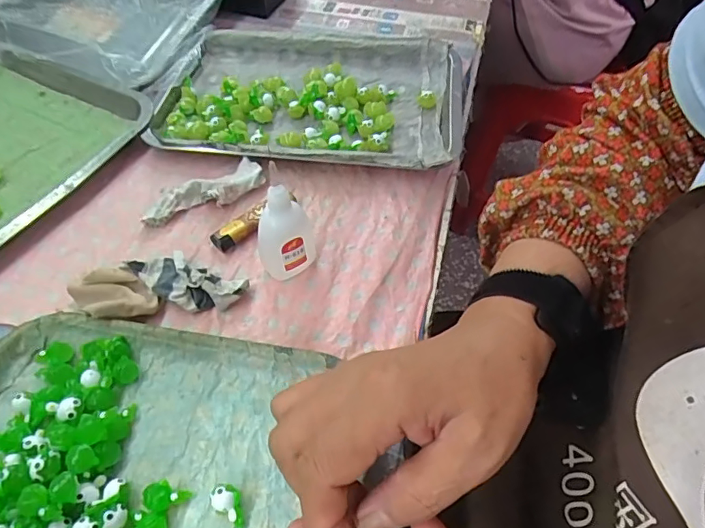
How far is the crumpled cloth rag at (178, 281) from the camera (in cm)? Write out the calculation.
Edge pixels: (124, 261), (230, 305)
Physical size: about 8.7 cm
Size in the image = sqrt((230 - 124)^2 + (305 - 261)^2) = 115 px
Focal length: about 500 px
Depth = focal length * physical size / size in the image = 500 * 8.7 / 115 = 37.8 cm
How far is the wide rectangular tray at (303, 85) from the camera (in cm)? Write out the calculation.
Edge pixels: (165, 91), (464, 115)
Physical size: about 31.3 cm
Size in the image = sqrt((464 - 165)^2 + (115 - 91)^2) = 300 px
Depth = focal length * physical size / size in the image = 500 * 31.3 / 300 = 52.2 cm
